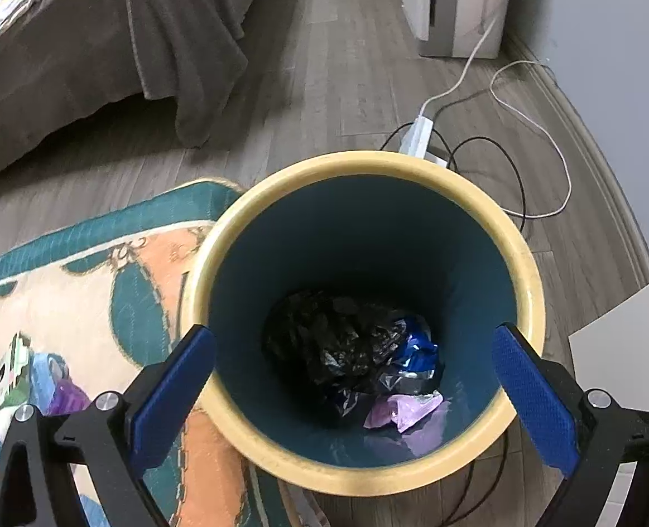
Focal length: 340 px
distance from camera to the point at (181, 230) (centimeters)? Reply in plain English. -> The distance between the lens and the point at (181, 230) is 30.1 centimeters.
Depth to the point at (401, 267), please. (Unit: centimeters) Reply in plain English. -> In camera coordinates, the point at (401, 267) has a depth of 38.6 centimeters.
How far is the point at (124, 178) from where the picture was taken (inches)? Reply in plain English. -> The camera sees the point at (124, 178) at a depth of 27.8 inches.
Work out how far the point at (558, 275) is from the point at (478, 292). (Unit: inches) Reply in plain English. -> The 3D distance between the point at (558, 275) and the point at (478, 292) comes to 11.7 inches.
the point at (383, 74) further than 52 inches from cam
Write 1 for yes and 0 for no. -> 0
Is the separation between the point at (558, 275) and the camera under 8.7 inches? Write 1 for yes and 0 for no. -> 0
